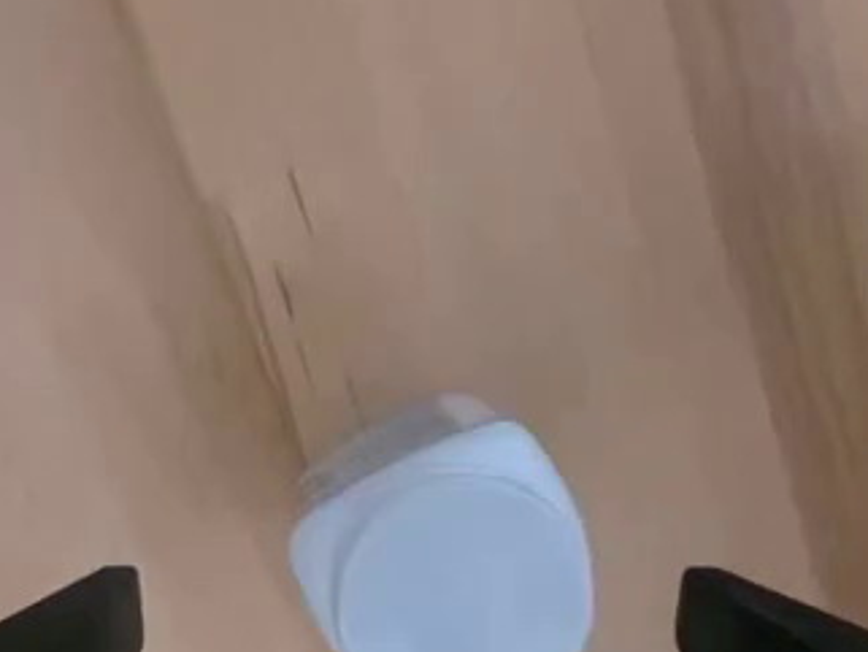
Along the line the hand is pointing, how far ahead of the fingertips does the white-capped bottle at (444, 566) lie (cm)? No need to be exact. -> 2 centimeters in the pointing direction.
